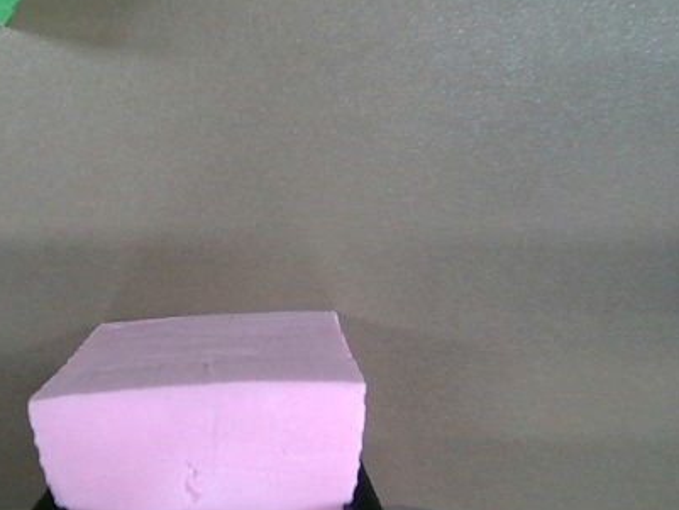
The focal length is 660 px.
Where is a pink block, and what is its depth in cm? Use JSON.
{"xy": [197, 439], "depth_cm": 11.9}
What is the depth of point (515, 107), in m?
0.171
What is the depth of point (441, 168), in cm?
17.3
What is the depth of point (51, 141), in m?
0.174
